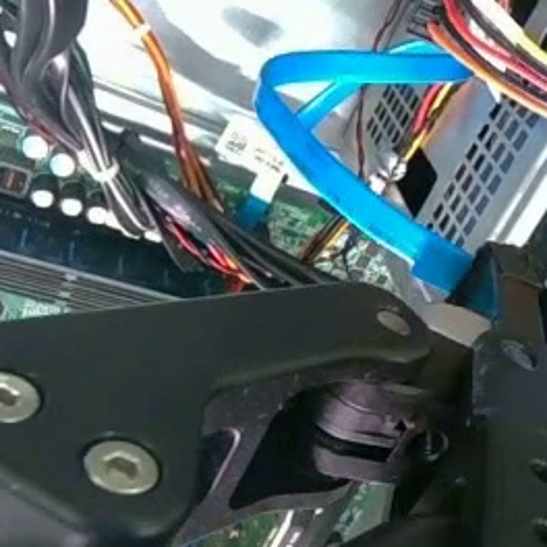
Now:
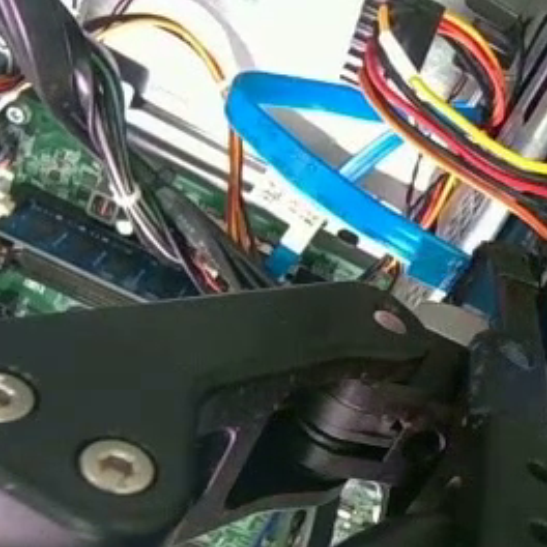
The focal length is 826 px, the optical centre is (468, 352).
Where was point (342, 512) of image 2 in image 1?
hidden
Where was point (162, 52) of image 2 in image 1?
hidden
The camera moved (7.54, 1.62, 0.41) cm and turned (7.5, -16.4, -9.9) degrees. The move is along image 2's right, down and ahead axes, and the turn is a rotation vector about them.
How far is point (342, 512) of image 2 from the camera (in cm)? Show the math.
Same point in image 1: hidden, so can't triangulate
Depth ≈ 38.3 cm
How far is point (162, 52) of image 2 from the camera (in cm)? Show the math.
Same point in image 1: hidden, so can't triangulate
Depth ≈ 28.9 cm
